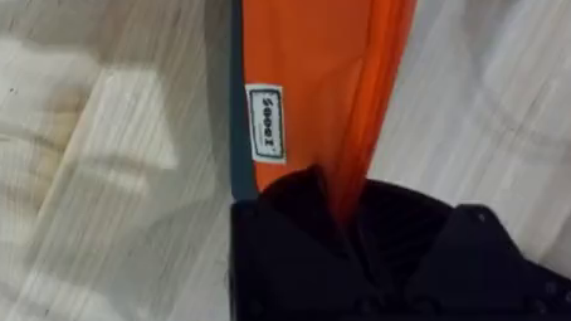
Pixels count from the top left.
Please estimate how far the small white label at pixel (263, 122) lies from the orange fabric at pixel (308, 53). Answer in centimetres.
3.6
